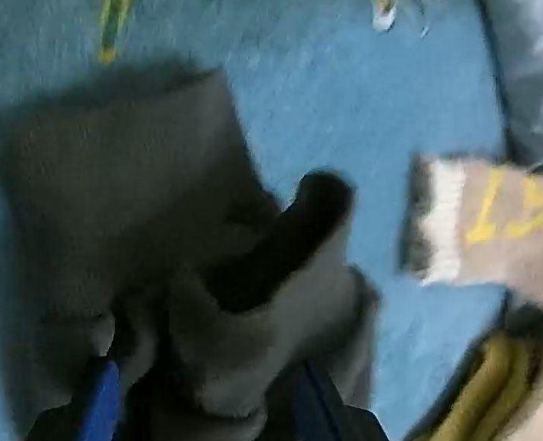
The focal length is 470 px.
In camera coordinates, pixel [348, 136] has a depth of 226mm.
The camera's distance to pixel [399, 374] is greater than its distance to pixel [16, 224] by 186mm.
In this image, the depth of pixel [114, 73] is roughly 140mm.
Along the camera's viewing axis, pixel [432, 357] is 346mm out.
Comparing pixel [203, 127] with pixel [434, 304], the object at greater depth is pixel [434, 304].
